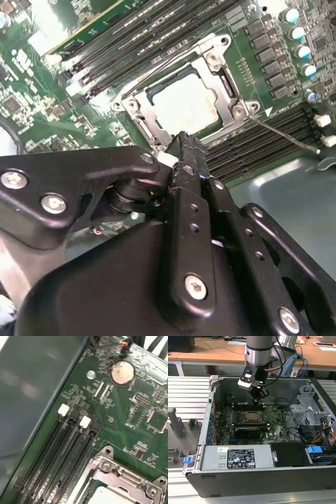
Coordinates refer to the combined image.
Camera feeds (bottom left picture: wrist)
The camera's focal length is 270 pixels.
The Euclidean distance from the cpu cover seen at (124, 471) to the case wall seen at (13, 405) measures 11 cm.
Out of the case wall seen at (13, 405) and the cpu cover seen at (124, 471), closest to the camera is the case wall.
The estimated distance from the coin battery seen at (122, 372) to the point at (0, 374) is 13 cm.
